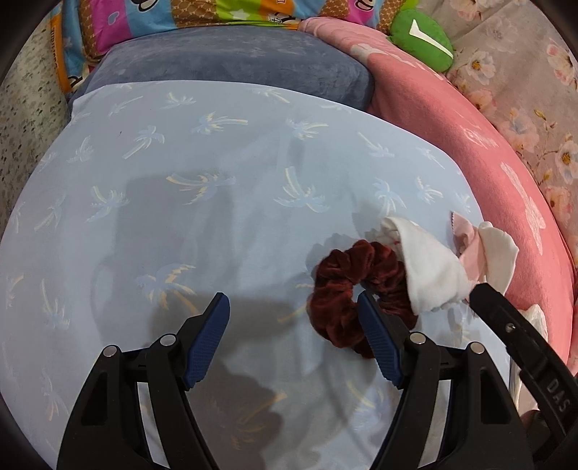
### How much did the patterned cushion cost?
The photo doesn't show what the cushion cost, so I can't tell.

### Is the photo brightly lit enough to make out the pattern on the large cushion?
Yes, the light is good enough to see the pattern clearly.

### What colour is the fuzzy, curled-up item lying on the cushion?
Dark reddish brown

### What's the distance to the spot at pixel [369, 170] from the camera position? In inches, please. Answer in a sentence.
It's roughly 8.5 inches from the lens.

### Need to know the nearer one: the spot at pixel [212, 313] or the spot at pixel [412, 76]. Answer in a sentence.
The spot at pixel [212, 313] is closer to the camera.

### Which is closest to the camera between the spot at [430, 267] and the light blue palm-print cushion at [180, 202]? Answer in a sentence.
I'd say the spot at [430, 267].

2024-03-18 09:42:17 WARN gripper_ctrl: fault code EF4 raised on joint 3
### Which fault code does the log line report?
EF4

